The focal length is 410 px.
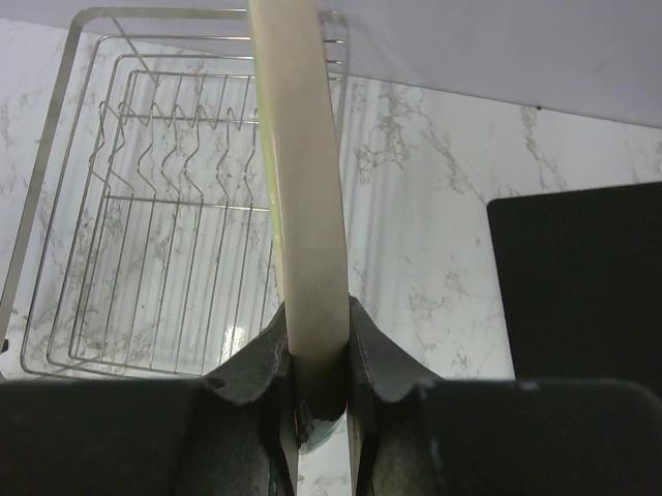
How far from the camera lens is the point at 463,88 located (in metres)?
0.482

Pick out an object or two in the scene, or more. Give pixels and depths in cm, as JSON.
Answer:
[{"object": "plate", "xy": [301, 186], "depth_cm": 8.6}, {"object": "rack", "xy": [156, 207], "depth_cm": 51.0}]

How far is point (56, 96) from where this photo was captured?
1.828 ft

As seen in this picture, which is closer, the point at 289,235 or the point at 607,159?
the point at 289,235

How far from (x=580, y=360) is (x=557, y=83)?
0.296 meters

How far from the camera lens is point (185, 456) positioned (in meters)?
0.033

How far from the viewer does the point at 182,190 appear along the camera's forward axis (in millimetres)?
510

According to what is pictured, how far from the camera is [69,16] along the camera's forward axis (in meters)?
0.541

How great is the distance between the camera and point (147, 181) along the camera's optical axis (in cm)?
51.8

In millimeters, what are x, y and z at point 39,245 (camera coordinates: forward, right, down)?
(518, -374, -5)

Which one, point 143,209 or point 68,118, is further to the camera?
point 68,118

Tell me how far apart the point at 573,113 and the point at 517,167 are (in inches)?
3.73

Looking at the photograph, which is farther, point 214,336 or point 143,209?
point 143,209

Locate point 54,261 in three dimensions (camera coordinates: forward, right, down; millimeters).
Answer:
(512, -351, 17)

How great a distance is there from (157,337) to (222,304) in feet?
0.288

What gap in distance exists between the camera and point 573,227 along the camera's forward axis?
44.6cm

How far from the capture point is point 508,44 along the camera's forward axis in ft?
1.309

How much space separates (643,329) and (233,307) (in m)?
0.445
